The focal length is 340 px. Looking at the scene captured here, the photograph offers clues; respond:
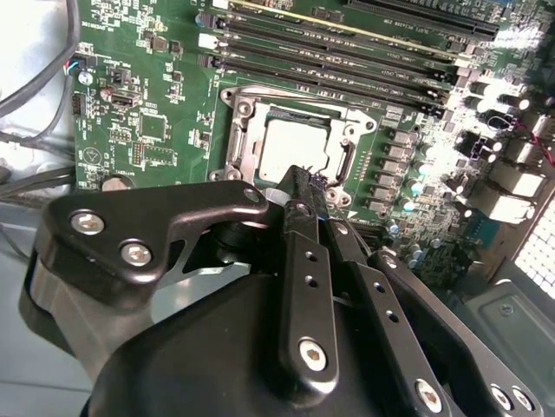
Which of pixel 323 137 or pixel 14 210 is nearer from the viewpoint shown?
pixel 323 137

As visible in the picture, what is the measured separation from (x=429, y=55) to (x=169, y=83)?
0.521 ft

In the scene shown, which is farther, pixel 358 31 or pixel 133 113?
pixel 133 113

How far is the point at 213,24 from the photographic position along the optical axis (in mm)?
184

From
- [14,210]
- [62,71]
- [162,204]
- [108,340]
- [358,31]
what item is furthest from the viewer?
[14,210]

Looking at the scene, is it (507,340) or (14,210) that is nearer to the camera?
(507,340)

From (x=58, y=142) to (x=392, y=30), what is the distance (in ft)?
0.77

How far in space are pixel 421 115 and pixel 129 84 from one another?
0.621ft

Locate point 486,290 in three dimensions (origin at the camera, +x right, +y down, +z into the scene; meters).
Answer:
(0.146, 0.058, 0.235)

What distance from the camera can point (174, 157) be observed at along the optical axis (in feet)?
0.77

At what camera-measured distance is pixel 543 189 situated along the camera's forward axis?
0.719 ft

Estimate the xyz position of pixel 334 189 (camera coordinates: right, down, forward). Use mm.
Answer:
(41, -12, 241)

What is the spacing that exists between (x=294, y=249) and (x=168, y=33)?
0.17m

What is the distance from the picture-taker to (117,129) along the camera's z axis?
0.23 meters

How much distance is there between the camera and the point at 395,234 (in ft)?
0.85

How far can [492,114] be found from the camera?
0.22m

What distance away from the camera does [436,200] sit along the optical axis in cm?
25.4

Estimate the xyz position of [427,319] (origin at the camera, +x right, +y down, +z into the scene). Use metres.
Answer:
(0.043, 0.032, 0.098)

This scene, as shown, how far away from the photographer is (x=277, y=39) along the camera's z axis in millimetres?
200

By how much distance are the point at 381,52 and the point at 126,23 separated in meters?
0.15

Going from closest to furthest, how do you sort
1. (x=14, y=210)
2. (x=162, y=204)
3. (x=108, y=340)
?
(x=108, y=340)
(x=162, y=204)
(x=14, y=210)

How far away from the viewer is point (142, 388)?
54 mm

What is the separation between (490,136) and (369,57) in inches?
4.03
